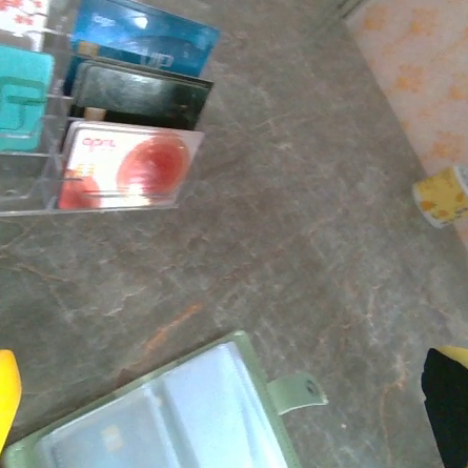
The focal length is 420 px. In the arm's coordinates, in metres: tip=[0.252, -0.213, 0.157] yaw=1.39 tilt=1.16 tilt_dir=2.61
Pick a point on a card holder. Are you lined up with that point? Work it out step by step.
Card holder: at (165, 415)
Going straight down, the gripper lands at: (26, 430)
Error right in the picture ~ 0.071 m
Error up in the picture ~ 0.012 m
Picture right, in the arm's axes = (cos(yaw), sin(yaw)) = (cos(1.39), sin(1.39)) = (0.180, 0.984)
Picture up, in the arm's axes = (-sin(yaw), cos(yaw)) = (-0.984, 0.180)
Move = error right * picture right + error up * picture up = 0.071 * (0.180, 0.984) + 0.012 * (-0.984, 0.180) = (0.001, 0.072) m
Target = tip + move = (0.252, -0.213) + (0.001, 0.072) = (0.253, -0.141) m
Distance to move = sqrt(0.001**2 + 0.072**2) = 0.072 m
Lined up (within 0.02 m)? 0.072 >= 0.02, so no
